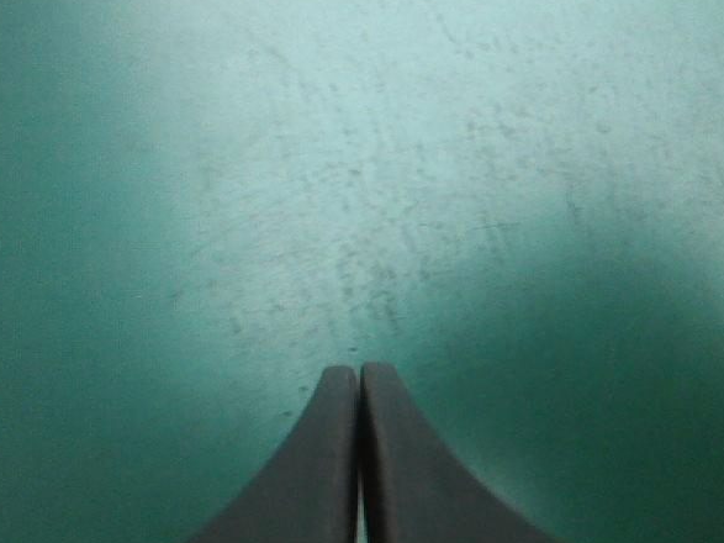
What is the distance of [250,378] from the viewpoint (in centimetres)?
28.2

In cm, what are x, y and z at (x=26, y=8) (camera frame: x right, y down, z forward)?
(-17.2, -13.6, 31.0)

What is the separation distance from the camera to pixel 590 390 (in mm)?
306

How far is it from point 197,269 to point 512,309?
157 mm

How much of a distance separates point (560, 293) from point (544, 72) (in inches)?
5.11

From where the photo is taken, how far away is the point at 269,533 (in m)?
0.066

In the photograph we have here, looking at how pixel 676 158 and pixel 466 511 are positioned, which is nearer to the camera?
pixel 466 511

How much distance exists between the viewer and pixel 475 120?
335 millimetres

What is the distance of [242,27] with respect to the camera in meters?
0.326

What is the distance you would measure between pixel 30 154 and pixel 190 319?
0.366ft

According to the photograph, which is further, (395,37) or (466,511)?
(395,37)

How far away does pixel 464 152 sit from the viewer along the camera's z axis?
0.330 metres

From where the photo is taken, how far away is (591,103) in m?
0.349

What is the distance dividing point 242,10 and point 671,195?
256 millimetres

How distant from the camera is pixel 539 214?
0.326 metres

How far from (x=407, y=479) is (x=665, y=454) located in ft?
0.899

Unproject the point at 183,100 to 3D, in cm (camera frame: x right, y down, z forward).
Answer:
(-9.2, -8.8, 31.0)

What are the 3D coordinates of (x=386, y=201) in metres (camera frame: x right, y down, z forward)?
(0.013, -0.036, 0.315)

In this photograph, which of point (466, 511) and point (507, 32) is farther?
point (507, 32)

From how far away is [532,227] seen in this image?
0.323 meters

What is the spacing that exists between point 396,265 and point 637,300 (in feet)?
0.417
